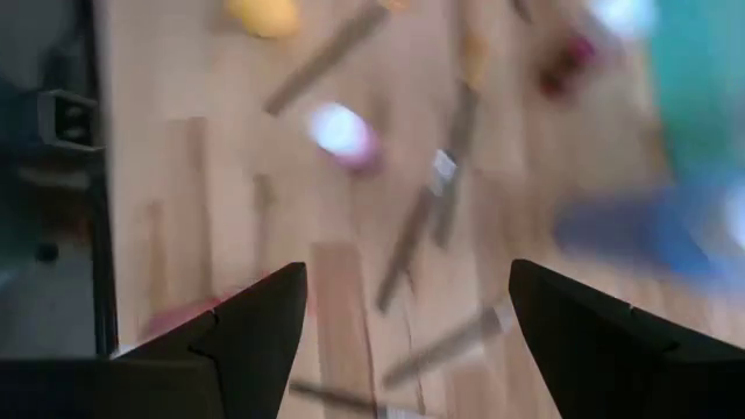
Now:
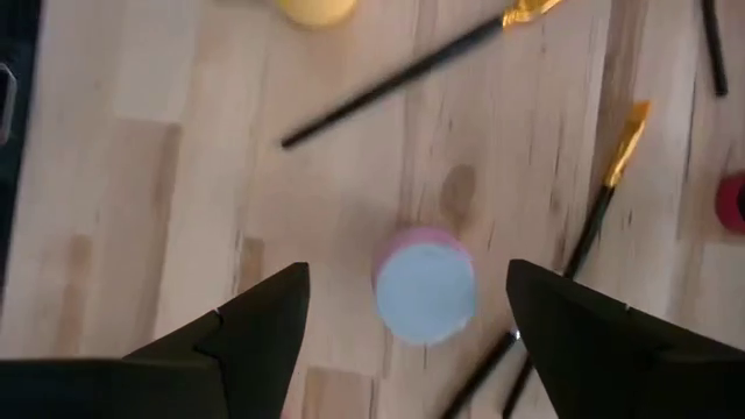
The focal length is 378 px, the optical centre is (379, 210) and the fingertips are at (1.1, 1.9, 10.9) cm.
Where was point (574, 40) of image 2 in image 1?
[432, 10]
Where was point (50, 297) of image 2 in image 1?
[143, 243]
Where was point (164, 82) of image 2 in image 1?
[189, 90]
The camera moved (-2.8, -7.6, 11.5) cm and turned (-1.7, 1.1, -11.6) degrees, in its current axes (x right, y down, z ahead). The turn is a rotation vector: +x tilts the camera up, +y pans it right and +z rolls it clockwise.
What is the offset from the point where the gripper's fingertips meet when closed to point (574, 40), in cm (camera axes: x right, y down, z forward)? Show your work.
Same point in image 1: (432, 10)
Lens distortion: small
With the camera's turn undone = (432, 10) rotated by (1.7, -1.1, 11.6) degrees = (466, 11)
Disparity in x = 466 - 574 = -108 px
Pixels from centre = 466 - 379 = 87 px
Depth = (focal length · move right - pixels from centre · move ahead) / disparity = (378 · (-2.8) - 87 · 11.5) / (-108) = (-1058.4 - 1000.5) / (-108) = -2058.9 / (-108) = 19.1 cm
Right of the camera ≈ 10.0 cm
Down from the camera ≈ -8.7 cm
From the fingertips = (right, down, depth) - fingertips = (10.0, -8.7, 19.1) - (1.1, 1.9, 10.9) = (8.9, -10.6, 8.2) cm
If I closed now, would that point be between the fingertips? no
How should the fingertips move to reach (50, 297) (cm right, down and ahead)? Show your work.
Same point in image 1: (143, 243)
Lens distortion: small
With the camera's turn undone = (143, 243) rotated by (1.7, -1.1, 11.6) degrees = (132, 183)
Disparity in y = 183 - 297 = -114 px
Pixels from centre = 183 - 210 = -27 px
Depth = (focal length · move down - pixels from centre · move ahead) / disparity = (378 · (-7.6) - (-27) · 11.5) / (-114) = (-2872.8 - (-310.5)) / (-114) = -2562.3 / (-114) = 22.5 cm
Right of the camera ≈ -19.9 cm
Down from the camera ≈ 5.2 cm
From the fingertips = (right, down, depth) - fingertips = (-19.9, 5.2, 22.5) - (1.1, 1.9, 10.9) = (-21.0, 3.3, 11.6) cm
If I closed now, would that point be between the fingertips? no
